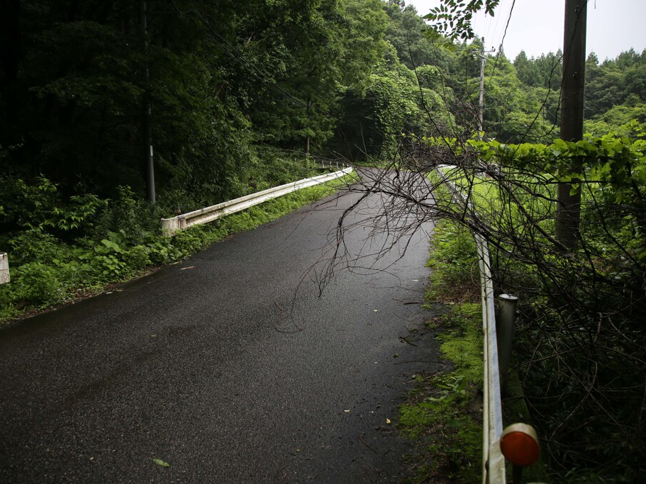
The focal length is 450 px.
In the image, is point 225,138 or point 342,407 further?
point 225,138

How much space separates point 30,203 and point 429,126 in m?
8.08

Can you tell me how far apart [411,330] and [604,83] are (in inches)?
1664

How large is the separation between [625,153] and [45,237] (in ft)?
29.4

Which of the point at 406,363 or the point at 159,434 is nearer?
the point at 159,434

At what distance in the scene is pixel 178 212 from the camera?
10.7 metres

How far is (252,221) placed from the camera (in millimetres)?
12673

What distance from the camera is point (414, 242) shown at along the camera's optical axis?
1034 cm

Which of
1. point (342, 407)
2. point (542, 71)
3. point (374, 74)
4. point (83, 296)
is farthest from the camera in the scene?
point (542, 71)

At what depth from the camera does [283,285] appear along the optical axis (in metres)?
7.21

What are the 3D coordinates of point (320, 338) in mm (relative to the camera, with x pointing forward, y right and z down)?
(5246, -26, 1122)

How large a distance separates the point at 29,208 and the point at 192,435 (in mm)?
7665

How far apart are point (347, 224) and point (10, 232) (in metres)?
7.70

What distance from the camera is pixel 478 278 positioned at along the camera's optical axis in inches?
265

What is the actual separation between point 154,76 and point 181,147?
2.35 meters

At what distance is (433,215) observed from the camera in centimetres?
396

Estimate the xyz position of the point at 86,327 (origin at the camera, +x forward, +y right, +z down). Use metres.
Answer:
(5.55, -2.92, 1.06)

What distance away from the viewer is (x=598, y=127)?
675 centimetres

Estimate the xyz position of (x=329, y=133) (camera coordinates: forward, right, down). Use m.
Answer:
(29.99, 0.42, -7.22)

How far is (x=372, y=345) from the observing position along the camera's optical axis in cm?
507

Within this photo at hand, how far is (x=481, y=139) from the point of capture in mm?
4660

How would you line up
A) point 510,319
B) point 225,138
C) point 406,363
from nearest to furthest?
point 510,319
point 406,363
point 225,138

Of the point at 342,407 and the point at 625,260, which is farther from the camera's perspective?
the point at 625,260
